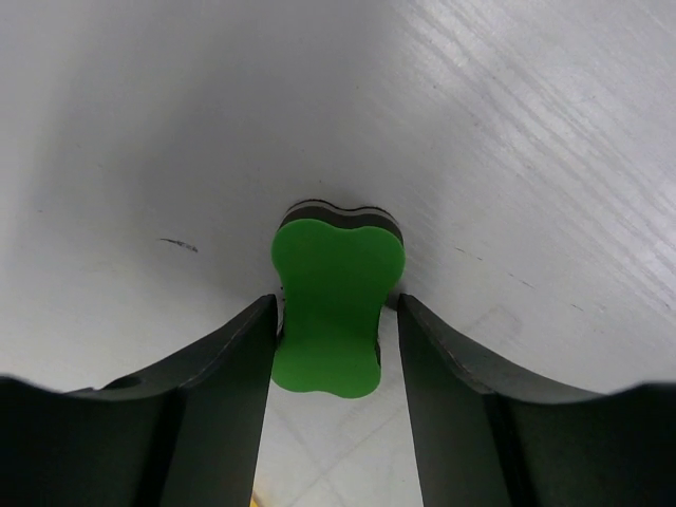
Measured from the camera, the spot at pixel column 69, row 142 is 5 in away.
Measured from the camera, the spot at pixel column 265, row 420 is 8 in away.
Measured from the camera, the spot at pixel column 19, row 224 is 6 in away.
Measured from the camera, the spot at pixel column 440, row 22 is 4 in away.
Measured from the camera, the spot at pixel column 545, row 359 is 7 in away.
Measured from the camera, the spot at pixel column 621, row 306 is 6 in away.
